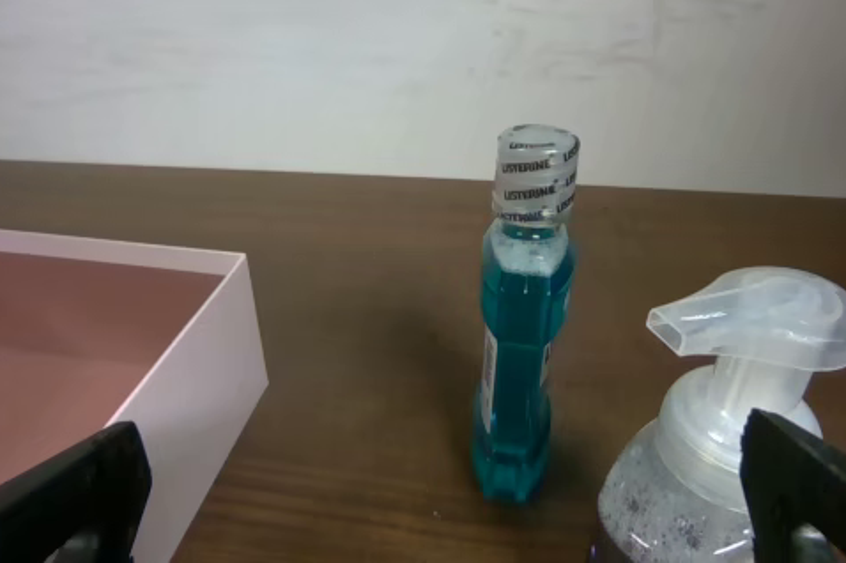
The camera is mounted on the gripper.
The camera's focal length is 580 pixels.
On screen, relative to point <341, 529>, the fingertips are higher.
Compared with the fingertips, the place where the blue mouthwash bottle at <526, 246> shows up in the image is higher.
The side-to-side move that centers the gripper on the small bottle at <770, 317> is 3.3 inches to the right.
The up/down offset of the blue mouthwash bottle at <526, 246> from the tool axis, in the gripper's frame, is 0.8 inches down.
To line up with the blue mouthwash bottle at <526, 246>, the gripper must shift right.
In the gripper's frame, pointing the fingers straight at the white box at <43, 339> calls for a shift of 9.6 inches to the left and 5.4 inches down.
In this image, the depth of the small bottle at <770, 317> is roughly 5.4 inches.
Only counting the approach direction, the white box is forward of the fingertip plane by 9.1 inches.
